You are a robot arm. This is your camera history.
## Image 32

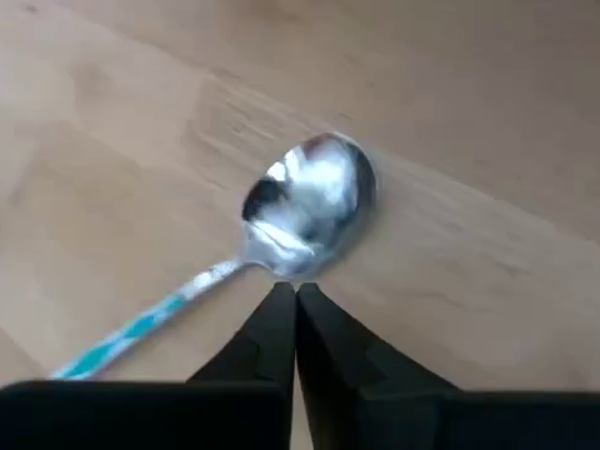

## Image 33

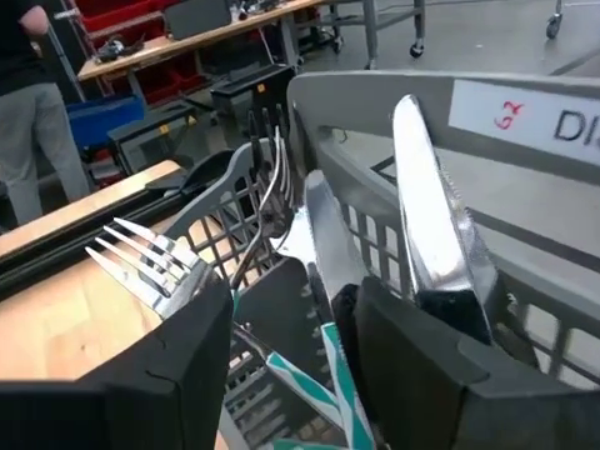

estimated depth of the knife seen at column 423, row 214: 10cm
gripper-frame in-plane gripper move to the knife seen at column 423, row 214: Right 3cm, then up 2cm
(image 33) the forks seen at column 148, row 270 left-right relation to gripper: Left
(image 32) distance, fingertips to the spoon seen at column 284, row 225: 3cm
